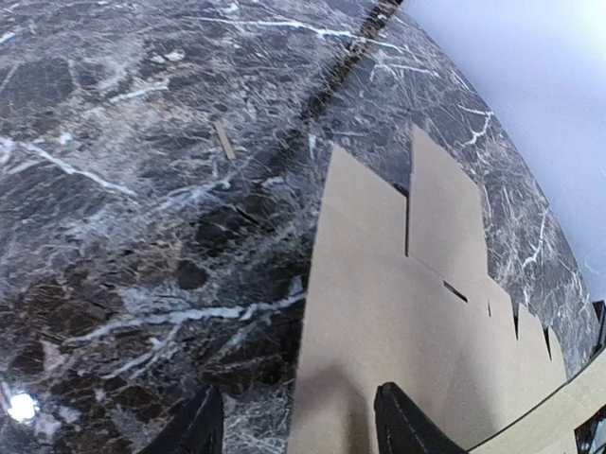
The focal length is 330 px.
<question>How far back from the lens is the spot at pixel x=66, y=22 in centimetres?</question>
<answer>18.9 cm</answer>
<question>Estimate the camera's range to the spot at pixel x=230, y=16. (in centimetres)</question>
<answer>26.4 cm</answer>
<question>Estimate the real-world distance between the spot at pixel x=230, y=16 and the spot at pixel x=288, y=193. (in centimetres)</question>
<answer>19.9 cm</answer>
